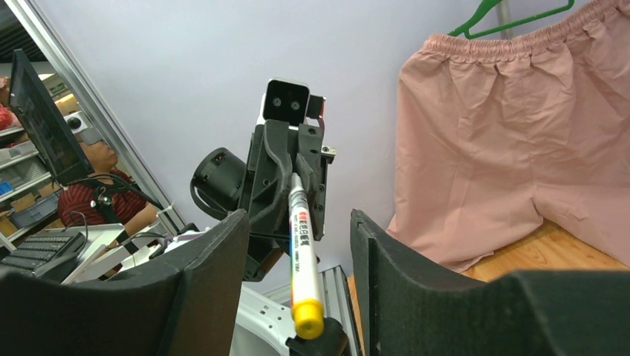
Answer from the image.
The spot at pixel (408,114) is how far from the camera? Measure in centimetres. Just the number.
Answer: 63.6
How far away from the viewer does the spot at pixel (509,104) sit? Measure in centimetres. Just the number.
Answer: 56.4
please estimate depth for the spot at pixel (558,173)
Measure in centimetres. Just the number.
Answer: 59.7
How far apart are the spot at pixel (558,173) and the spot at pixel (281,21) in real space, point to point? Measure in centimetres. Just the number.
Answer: 59.8
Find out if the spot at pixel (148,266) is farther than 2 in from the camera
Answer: Yes.
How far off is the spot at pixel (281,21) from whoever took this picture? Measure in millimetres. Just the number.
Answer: 599
